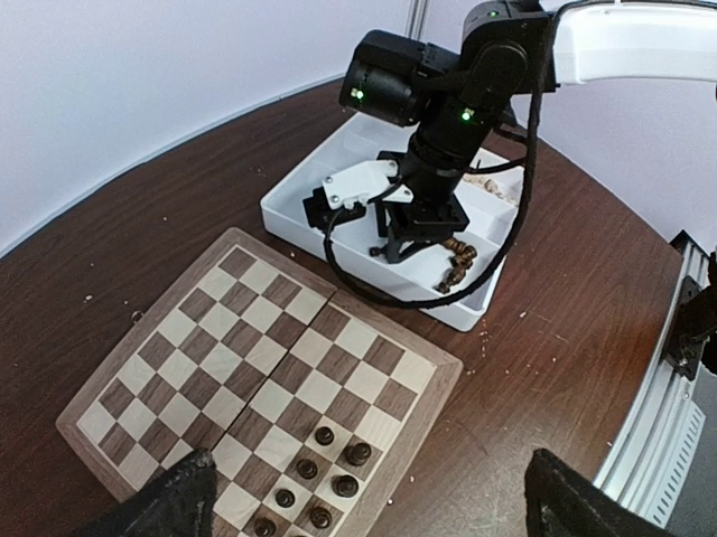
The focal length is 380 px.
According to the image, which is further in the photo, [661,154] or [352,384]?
[661,154]

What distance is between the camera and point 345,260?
1.305ft

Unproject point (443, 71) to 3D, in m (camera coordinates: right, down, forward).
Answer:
(0.054, -0.151, 0.242)

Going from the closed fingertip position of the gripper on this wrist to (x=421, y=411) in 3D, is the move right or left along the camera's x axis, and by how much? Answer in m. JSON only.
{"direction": "right", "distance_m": 0.046}

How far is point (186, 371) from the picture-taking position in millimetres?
308

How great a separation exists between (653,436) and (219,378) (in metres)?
0.48

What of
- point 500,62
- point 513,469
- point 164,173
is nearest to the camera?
point 500,62

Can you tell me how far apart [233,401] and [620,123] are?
73.4cm

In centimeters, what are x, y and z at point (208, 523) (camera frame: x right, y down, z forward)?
(-4.4, 6.8, 8.4)

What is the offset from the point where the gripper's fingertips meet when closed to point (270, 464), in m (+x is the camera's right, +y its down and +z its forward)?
(-0.081, 0.098, 0.183)

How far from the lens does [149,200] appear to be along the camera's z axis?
442 millimetres

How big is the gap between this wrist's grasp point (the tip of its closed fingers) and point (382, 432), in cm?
22.4

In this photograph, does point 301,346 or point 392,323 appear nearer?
point 301,346

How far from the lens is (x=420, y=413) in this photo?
31.5cm

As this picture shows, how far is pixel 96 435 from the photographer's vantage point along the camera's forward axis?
0.853 ft

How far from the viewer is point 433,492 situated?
11.75 inches

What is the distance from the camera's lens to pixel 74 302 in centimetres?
34.9

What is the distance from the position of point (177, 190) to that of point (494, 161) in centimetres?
44.8

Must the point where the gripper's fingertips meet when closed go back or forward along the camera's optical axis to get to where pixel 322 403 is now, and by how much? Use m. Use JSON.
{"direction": "forward", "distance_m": 0.217}

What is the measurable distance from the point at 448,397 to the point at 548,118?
1.970ft

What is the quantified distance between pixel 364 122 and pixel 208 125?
0.829 ft

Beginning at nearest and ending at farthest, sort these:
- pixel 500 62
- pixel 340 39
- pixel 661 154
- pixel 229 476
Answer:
pixel 500 62 < pixel 229 476 < pixel 661 154 < pixel 340 39

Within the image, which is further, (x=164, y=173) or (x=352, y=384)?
(x=164, y=173)

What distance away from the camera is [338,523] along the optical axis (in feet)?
0.84

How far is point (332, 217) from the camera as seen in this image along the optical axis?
1.046 feet

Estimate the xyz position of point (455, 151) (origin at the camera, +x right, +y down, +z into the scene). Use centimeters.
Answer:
(7.1, -10.5, 29.2)

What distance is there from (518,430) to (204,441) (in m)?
0.29
